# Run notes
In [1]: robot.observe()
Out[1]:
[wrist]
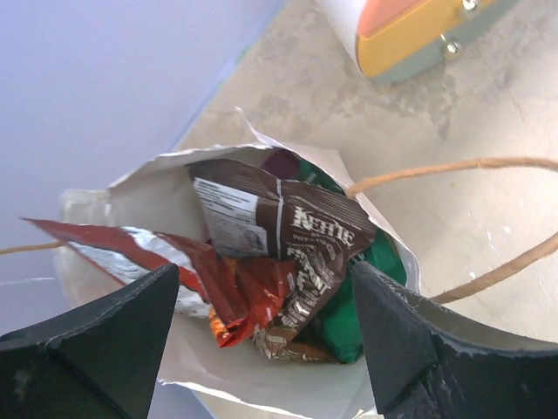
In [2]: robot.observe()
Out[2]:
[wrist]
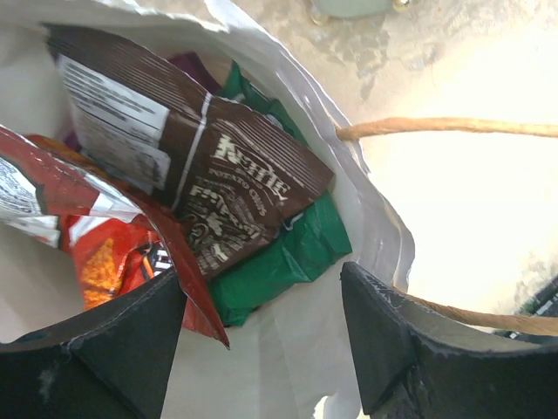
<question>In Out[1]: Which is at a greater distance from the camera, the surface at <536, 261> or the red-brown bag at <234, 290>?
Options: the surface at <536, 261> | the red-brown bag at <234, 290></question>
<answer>the surface at <536, 261></answer>
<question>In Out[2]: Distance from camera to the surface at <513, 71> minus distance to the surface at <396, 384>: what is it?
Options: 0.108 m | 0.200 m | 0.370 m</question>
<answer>0.370 m</answer>
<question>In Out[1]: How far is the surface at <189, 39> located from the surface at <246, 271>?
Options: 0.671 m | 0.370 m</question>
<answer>0.370 m</answer>
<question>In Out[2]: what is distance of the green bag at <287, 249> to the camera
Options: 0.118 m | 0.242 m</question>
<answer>0.242 m</answer>
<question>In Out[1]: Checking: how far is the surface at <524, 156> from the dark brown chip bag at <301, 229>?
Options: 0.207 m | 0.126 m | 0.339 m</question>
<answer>0.339 m</answer>
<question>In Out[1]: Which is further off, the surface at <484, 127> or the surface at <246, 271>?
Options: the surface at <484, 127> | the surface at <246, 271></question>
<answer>the surface at <484, 127></answer>
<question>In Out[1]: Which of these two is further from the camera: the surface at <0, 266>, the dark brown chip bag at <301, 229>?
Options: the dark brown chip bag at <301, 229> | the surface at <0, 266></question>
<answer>the surface at <0, 266></answer>
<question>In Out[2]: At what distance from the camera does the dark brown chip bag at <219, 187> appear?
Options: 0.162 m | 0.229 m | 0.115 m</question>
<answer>0.229 m</answer>
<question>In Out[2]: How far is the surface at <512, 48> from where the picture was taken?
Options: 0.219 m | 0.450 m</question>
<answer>0.450 m</answer>
